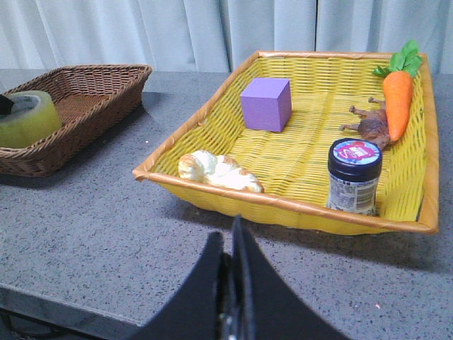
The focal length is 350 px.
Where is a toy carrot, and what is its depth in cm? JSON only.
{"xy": [401, 70], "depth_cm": 52.0}
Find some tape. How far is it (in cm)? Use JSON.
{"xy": [33, 120], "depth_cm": 52.1}
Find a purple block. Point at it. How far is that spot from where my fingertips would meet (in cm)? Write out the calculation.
Where the fingertips would meet: pixel (233, 257), depth ≈ 11.7 cm
Purple block: pixel (266, 97), depth ≈ 50.2 cm
Forward = object depth - fingertip depth = 50.2 - 11.7 = 38.5 cm
Right of the fingertips ≈ 5.8 cm
Down from the fingertips ≈ -12.5 cm
Straight-line distance = √(forward² + right² + down²) = √(38.5² + 5.8² + (-12.5)²) = 40.9 cm
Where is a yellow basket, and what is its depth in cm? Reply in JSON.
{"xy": [329, 81], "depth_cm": 61.0}
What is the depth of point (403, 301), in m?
0.292
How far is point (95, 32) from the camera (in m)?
0.902
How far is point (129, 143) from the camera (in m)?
0.574
